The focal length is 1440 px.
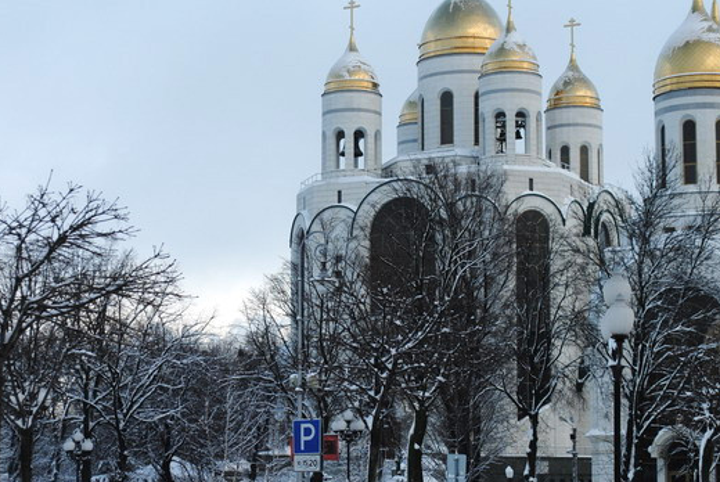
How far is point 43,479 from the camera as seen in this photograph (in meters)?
70.9

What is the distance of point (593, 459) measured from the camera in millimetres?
52935

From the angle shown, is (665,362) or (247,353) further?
(247,353)

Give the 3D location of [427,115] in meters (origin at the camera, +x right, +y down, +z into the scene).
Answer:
(3.11, -5.81, 67.13)

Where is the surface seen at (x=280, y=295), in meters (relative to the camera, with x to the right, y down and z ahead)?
(-3.02, 2.08, 54.76)

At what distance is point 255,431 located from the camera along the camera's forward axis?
51.9 meters

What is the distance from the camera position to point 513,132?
63.2 m

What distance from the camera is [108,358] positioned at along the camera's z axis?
4257 centimetres

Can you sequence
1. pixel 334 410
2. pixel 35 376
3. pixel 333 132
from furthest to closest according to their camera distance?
pixel 333 132 > pixel 334 410 > pixel 35 376

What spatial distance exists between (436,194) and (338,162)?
85.8 ft

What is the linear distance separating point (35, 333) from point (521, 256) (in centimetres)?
2860

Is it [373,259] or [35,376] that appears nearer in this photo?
[35,376]

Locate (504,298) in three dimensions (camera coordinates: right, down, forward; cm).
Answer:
(461, 183, 4620)

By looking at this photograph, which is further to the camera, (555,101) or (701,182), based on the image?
(555,101)

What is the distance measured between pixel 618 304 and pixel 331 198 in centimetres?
4669

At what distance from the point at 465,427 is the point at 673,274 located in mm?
10116

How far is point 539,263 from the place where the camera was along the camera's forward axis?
45526 millimetres

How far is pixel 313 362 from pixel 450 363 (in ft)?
22.1

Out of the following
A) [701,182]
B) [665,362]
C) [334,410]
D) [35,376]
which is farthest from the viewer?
[701,182]

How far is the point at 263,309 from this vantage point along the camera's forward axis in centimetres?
5140

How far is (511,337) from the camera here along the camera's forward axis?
43.4m

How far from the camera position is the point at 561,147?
240 ft

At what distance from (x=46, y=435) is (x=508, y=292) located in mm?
26469
